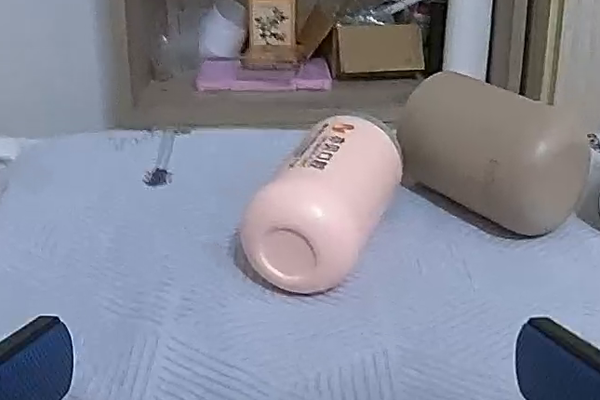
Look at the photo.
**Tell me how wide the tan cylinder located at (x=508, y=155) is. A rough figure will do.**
I'd estimate 7 cm.

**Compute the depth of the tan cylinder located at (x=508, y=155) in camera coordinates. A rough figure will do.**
Depth: 36 cm.

